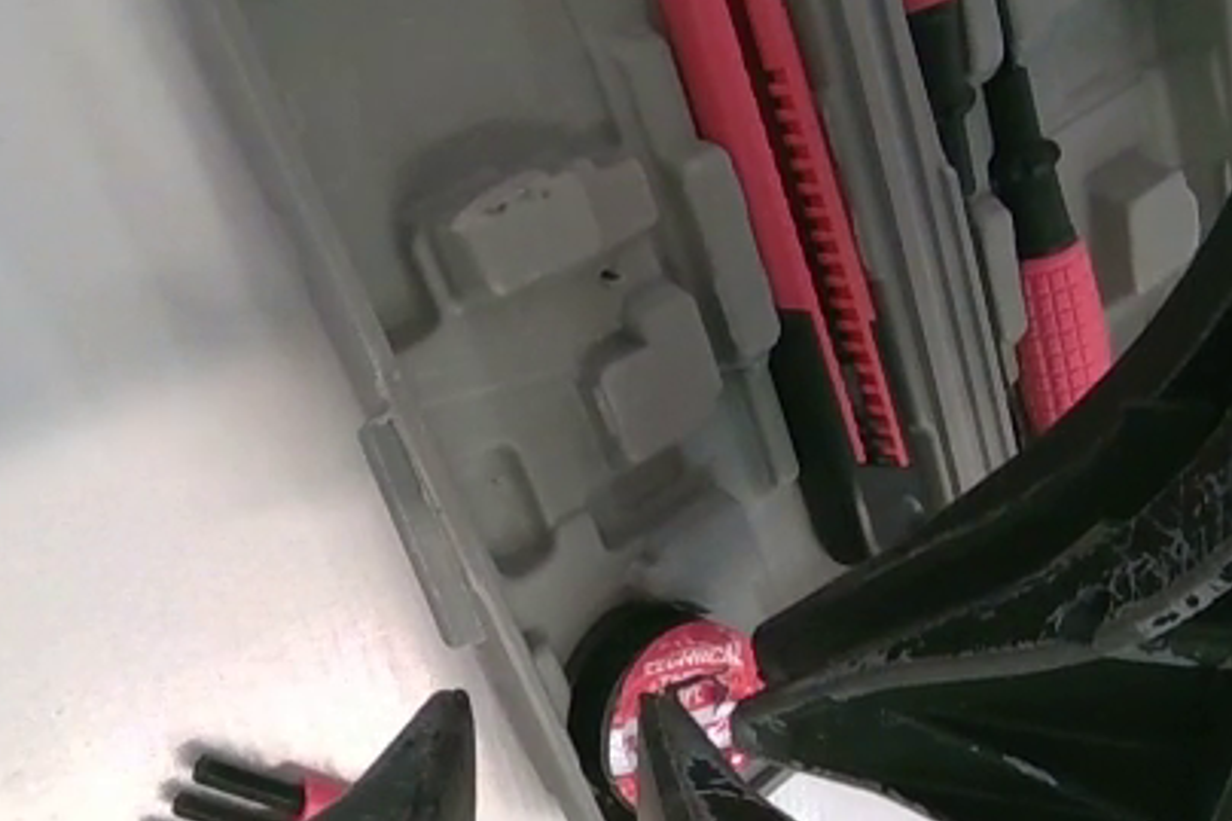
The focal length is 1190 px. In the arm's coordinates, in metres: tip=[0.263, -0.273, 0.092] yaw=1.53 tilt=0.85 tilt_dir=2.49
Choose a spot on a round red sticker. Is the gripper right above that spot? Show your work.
Round red sticker: at (699, 660)
Where the gripper would land: (312, 605)
Offset right in the picture ≈ 0.072 m
Offset up in the picture ≈ -0.017 m
Picture right, in the arm's axes = (cos(yaw), sin(yaw)) = (cos(1.53), sin(1.53)) = (0.041, 0.999)
Picture up, in the arm's axes = (-sin(yaw), cos(yaw)) = (-0.999, 0.041)
Move = offset right × picture right + offset up × picture up = 0.072 × (0.041, 0.999) + (-0.017) × (-0.999, 0.041) = (0.020, 0.071) m
New position = tip + move = (0.263, -0.273) + (0.020, 0.071) = (0.283, -0.202) m
Distance to move = √(0.020² + 0.071²) = 0.074 m
Lined up (within 0.02 m)? 0.074 ≥ 0.02, so no
